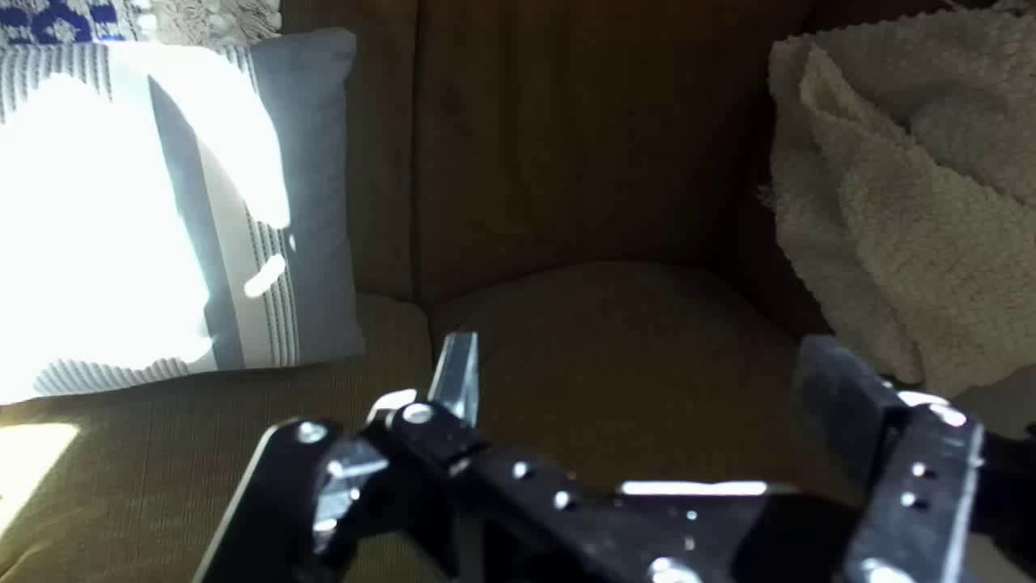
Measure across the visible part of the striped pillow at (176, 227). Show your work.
Actual size ~ 28.8 cm
Opposite edges: (172, 46), (181, 375)
Apparent size = sqrt((181 - 172)**2 + (375 - 46)**2) = 329 px
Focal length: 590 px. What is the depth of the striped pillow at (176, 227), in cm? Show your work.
Distance from the camera = focal length * actual size / apparent size = 590 * 28.8 / 329 = 51.6 cm
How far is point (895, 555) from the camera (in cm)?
7.3
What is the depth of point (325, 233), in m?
0.55
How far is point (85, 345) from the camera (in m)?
0.50
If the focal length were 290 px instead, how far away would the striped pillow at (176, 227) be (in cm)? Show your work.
Distance from the camera = focal length * actual size / apparent size = 290 * 28.8 / 329 = 25.4 cm
